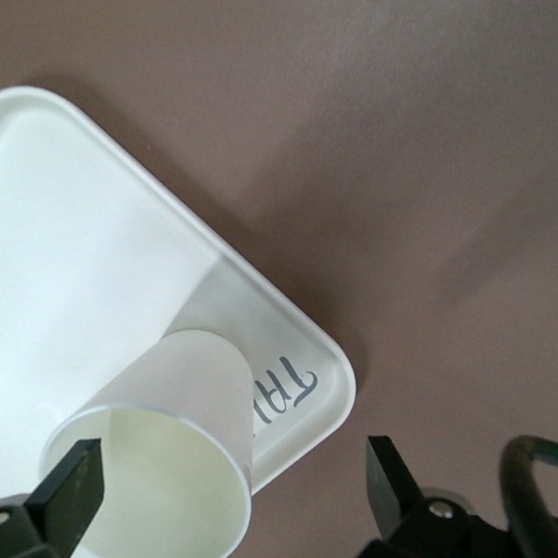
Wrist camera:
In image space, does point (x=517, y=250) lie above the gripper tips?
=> yes
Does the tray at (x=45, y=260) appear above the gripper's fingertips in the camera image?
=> yes
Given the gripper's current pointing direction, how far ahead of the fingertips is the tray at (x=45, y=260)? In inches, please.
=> 2.8
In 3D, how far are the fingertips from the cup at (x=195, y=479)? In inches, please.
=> 1.4
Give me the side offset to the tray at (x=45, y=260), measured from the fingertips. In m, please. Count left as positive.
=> +0.098
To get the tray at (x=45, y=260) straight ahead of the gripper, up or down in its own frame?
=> up
